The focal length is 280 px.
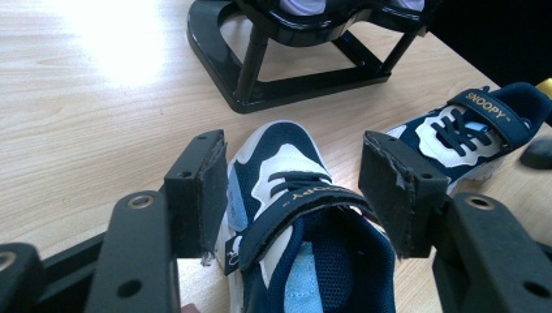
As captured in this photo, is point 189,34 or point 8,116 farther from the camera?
point 189,34

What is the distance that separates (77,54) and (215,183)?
27.1 centimetres

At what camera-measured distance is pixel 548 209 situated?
35.9 centimetres

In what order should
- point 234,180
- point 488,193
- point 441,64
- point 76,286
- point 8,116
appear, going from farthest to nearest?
point 441,64 → point 488,193 → point 8,116 → point 234,180 → point 76,286

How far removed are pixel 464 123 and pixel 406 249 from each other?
0.260 m

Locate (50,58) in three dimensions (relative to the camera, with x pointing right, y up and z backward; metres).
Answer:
(-0.209, 0.091, -0.259)

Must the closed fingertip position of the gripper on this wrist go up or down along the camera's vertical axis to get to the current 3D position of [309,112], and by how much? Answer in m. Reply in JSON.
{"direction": "up", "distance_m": 0.046}

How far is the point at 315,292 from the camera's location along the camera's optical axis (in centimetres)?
15.0

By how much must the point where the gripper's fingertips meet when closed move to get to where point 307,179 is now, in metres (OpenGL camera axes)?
(0.017, -0.020, -0.082)

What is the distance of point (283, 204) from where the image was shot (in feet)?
0.465

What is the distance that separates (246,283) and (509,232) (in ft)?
0.360

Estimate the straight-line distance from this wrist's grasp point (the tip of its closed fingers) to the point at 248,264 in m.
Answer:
0.063

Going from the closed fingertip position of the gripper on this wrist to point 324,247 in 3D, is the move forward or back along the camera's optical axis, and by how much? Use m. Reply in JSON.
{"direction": "forward", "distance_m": 0.056}

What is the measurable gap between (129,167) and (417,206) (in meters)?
0.209

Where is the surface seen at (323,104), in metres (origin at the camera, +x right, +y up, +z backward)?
(0.058, 0.062, -0.343)

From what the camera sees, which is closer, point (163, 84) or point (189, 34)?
point (163, 84)

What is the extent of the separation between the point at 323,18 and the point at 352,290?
0.205m

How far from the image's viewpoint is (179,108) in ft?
0.888

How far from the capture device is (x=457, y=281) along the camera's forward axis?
0.216ft

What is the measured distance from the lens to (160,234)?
0.062 metres

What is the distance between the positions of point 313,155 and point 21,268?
18.9cm

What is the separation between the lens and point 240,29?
0.384 meters

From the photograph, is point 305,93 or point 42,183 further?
point 305,93

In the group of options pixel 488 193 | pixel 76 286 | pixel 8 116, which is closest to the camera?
pixel 76 286

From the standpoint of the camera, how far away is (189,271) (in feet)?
0.622

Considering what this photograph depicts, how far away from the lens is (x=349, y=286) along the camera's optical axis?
0.504 ft

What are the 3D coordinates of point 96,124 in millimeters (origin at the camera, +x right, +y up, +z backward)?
(-149, 27, -234)
